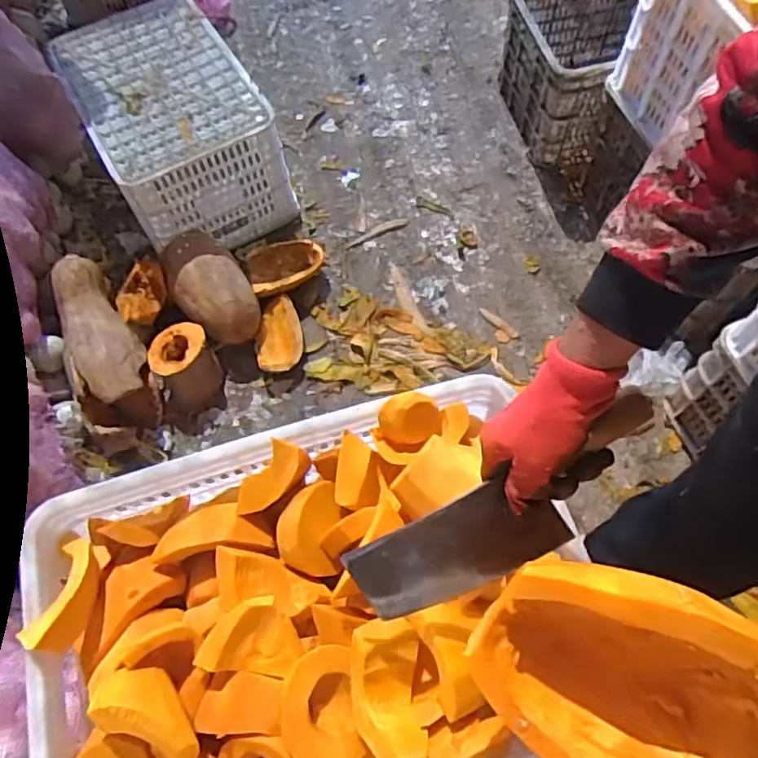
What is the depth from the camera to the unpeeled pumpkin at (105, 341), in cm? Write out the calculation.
Edges: (78, 255), (122, 428)
True size across the view ≈ 33.8 cm
Size in the image = √((122 - 78)² + (428 - 255)²) = 179 px
Focal length ≈ 610 px
Distance from the camera = focal length × true size / size in the image = 610 × 33.8 / 179 = 115.2 cm
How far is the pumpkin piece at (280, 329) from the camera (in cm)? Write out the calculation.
Edges: (280, 295), (280, 373)
True size across the view ≈ 16.4 cm
Size in the image = 373 - 295 = 78 px
Distance from the camera = focal length × true size / size in the image = 610 × 16.4 / 78 = 128.3 cm
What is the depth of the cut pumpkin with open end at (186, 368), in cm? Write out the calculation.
Edges: (166, 328), (206, 410)
True size across the view ≈ 18.1 cm
Size in the image = √((206 - 166)² + (410 - 328)²) = 91 px
Distance from the camera = focal length × true size / size in the image = 610 × 18.1 / 91 = 121.3 cm
